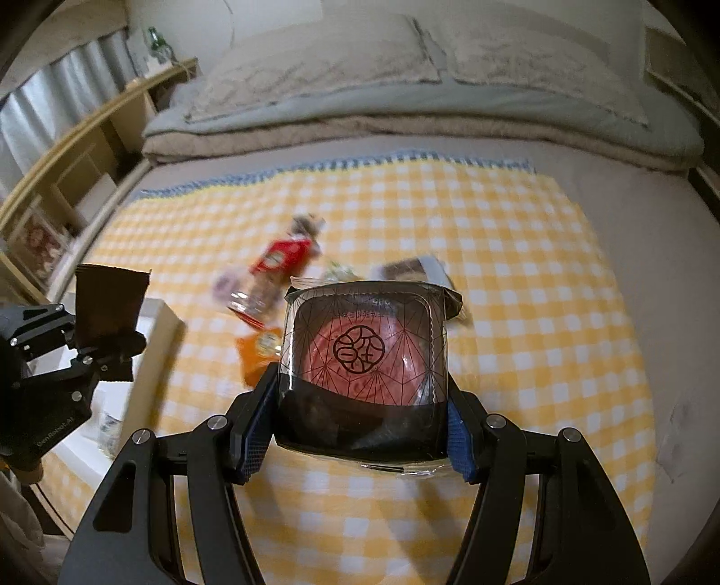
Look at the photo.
Looking through the camera, the point at 164,146 is about 0.585 metres away.
Looking through the camera, the point at 262,327 is about 0.296 metres away.
Looking through the camera, the point at 515,213 is about 0.339 metres away.
Looking through the camera, the point at 527,245 is about 0.307 metres away.
